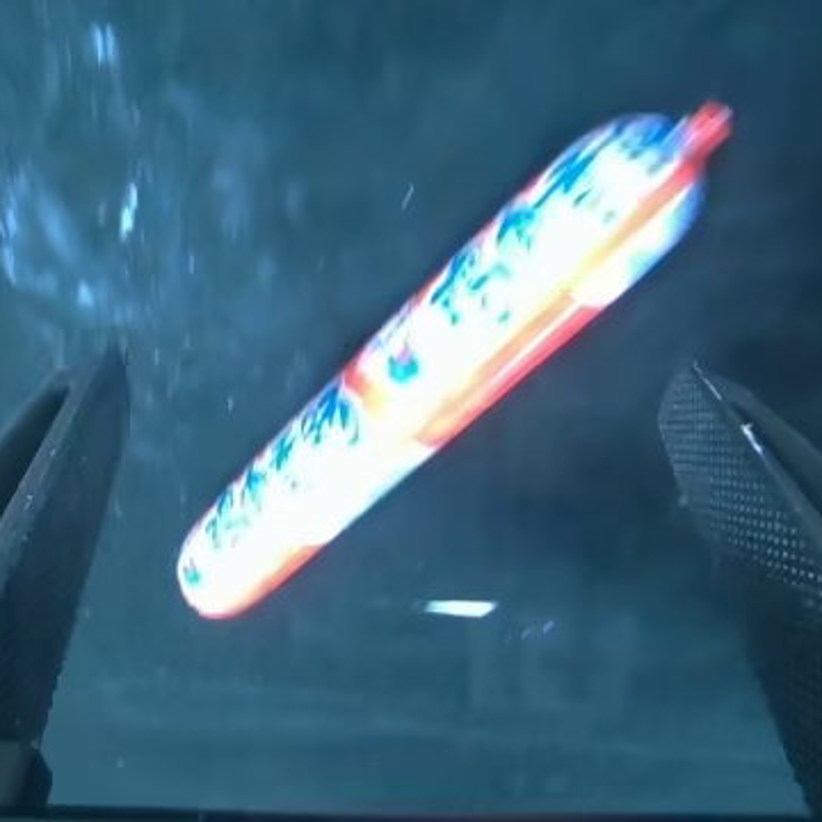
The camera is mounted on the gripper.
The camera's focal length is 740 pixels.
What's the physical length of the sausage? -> 17.1cm
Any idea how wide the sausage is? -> 2.8cm
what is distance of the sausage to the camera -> 14.9cm
